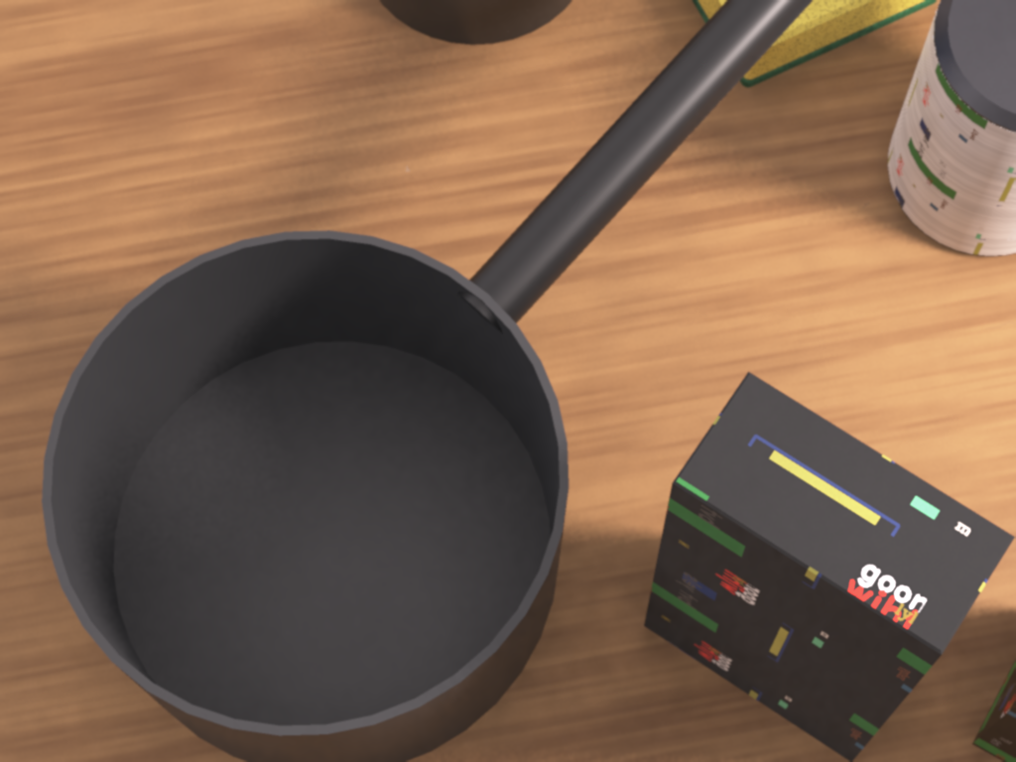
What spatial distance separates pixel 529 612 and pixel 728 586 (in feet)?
0.220

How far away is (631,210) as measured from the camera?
811 mm

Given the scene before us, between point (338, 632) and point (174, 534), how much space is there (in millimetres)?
71

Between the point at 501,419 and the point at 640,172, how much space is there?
0.122 metres

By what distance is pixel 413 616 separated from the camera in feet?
2.476

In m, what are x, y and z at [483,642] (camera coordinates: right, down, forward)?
(-0.009, 0.093, 0.751)

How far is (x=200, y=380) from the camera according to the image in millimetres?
780

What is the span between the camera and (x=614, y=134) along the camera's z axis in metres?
0.705

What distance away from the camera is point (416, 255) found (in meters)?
0.703

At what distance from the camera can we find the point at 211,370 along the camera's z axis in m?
0.779

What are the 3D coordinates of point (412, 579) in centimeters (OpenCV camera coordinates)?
(-3.5, 7.2, 75.9)

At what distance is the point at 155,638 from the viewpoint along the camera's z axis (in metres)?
0.754

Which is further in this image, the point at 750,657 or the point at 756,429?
the point at 750,657

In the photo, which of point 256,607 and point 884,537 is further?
point 256,607

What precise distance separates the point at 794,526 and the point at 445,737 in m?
0.200

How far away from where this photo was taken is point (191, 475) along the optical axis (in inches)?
30.46

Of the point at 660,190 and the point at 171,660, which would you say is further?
the point at 660,190
